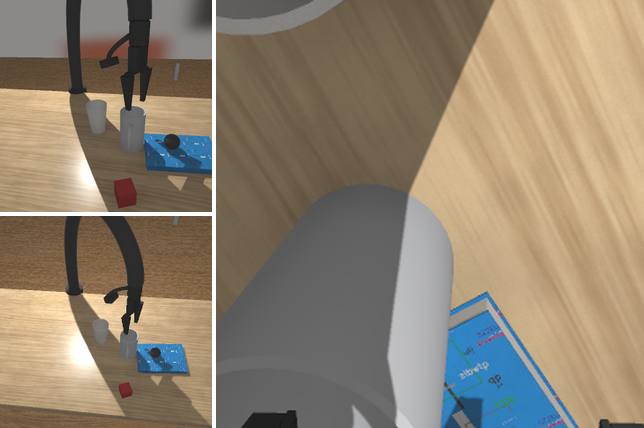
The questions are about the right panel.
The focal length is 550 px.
Question: What's the camera depth reading for the mug at (352,333)? Answer in centimeters.
Answer: 13.1 centimeters.

Question: For this image, is the point at (471,342) less than 11 centimeters away from the camera? Return a boolean.
Answer: False

Question: Which one is closer up, the point at (404,259) or the point at (598,124)?
Answer: The point at (404,259).

Question: please estimate depth for the point at (353,102)
Answer in centimeters.
Answer: 21.2 centimeters.

Question: If you measured straight from the mug at (352,333) to the point at (441,21) with a ruler, what would you get? Answer in centimeters.
Answer: 12.1 centimeters.

Question: So how much further back is the point at (533,290) than the point at (441,21), then? Answer in centimeters.
Answer: 3.7 centimeters.

Question: How far does the camera sit from the point at (619,233)? Answer in centimeters.
Answer: 22.3 centimeters.

